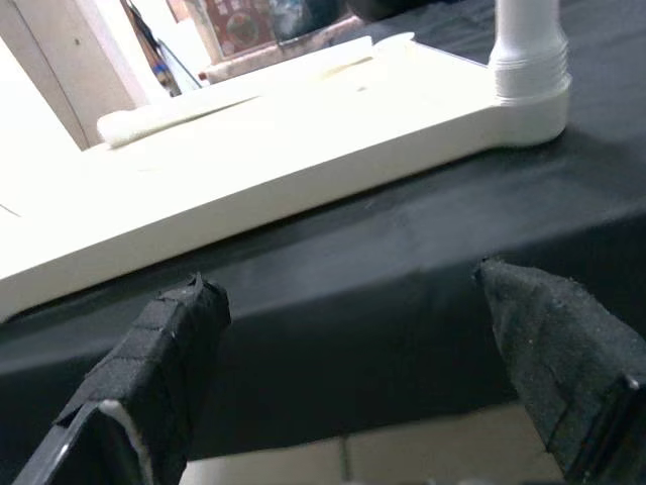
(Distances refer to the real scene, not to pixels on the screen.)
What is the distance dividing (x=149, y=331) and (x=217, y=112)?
0.49 meters

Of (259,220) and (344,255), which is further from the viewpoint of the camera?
(259,220)

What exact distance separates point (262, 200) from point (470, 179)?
5.36 inches

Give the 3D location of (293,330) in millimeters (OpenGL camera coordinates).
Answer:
(-18, -45, -209)

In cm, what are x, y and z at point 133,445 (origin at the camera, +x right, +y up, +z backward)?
(-3.0, -3.1, -6.2)

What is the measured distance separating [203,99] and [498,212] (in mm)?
397

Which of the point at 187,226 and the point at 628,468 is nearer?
the point at 628,468

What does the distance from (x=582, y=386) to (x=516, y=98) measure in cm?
24.4

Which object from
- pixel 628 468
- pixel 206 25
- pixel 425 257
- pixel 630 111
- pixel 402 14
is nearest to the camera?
pixel 628 468

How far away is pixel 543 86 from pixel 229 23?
107.7 cm

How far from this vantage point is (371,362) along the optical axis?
209 mm

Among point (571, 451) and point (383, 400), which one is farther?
point (383, 400)

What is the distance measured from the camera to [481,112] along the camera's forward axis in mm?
273

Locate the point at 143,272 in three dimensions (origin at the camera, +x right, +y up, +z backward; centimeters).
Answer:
(-12.9, -2.0, -28.6)

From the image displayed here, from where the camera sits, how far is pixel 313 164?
0.902 feet

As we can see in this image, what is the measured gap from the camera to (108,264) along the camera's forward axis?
28.5cm

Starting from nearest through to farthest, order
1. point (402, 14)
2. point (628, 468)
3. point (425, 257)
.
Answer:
point (628, 468), point (425, 257), point (402, 14)

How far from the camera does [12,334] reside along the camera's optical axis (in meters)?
0.27

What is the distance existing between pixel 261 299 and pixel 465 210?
123 millimetres

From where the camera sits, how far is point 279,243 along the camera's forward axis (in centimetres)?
26.4

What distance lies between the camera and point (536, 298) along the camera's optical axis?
0.263 feet

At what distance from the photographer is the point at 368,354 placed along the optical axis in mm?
208

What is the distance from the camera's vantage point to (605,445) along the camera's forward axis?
64 millimetres
